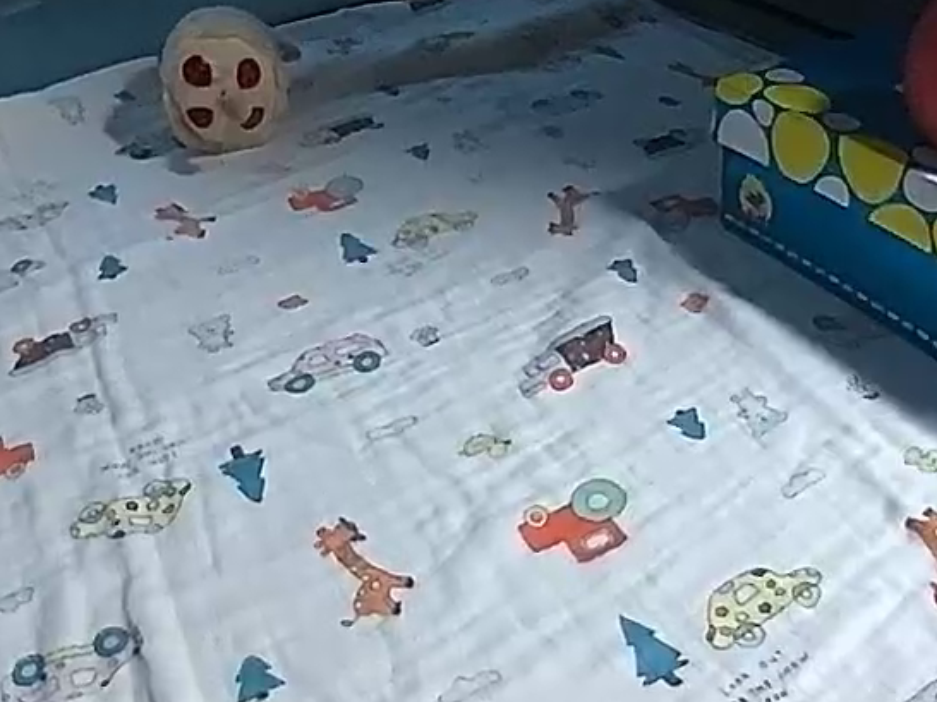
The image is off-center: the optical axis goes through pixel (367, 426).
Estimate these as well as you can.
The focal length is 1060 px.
Q: What is the camera-relative position of the small round toy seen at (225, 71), in centimeters, with the axes x right, y down, z forward?
A: (-8.7, -22.1, 59.4)
